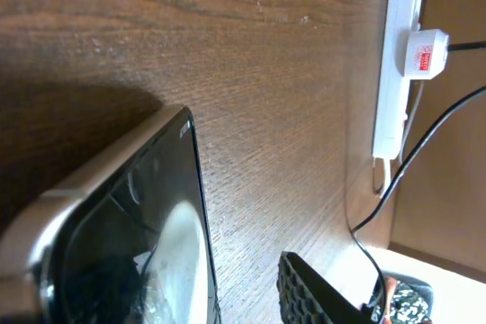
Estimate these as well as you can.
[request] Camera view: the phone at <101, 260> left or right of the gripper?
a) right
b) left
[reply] b
